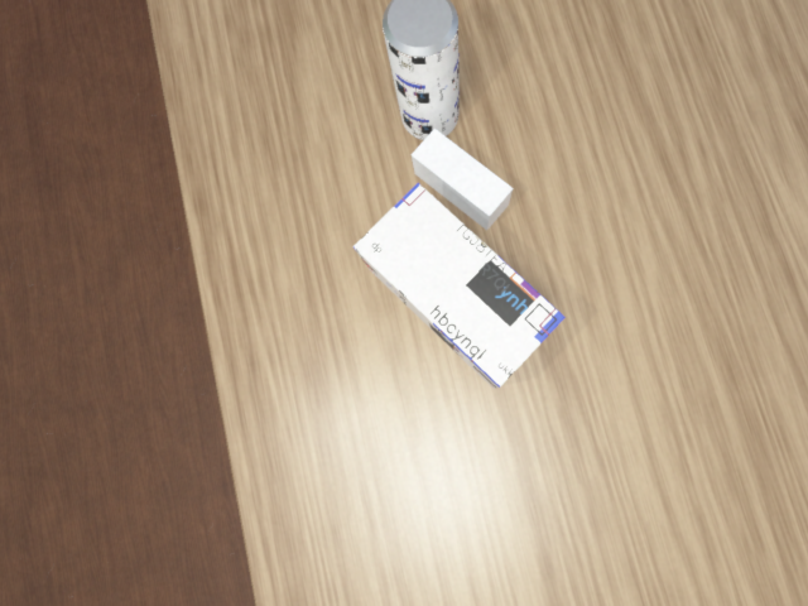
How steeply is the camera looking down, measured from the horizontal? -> 79°
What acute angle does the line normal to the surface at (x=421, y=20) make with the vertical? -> 0°
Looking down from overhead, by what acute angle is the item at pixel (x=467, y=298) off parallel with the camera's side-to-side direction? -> 45°
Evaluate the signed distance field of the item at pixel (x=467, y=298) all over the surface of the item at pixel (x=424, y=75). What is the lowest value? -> 7 cm
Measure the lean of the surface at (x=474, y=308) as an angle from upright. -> 90°
